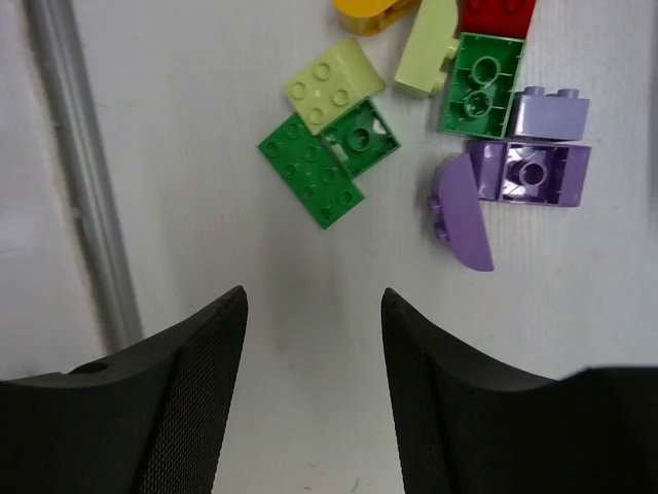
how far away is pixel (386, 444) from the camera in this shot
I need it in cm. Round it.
Looks like 28 cm.

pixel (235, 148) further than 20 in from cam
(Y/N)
N

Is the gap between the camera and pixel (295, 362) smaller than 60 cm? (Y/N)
Y

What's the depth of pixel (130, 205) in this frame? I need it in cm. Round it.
About 27 cm.

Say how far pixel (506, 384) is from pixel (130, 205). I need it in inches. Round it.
Roughly 10 in in a straight line.

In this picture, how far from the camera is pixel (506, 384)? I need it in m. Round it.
Roughly 0.06 m.

